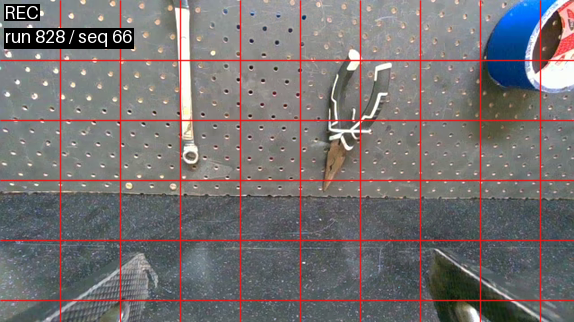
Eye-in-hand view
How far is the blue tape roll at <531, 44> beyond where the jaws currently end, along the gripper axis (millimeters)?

233

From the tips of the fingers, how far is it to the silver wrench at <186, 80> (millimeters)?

256

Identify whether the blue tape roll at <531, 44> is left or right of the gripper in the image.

right

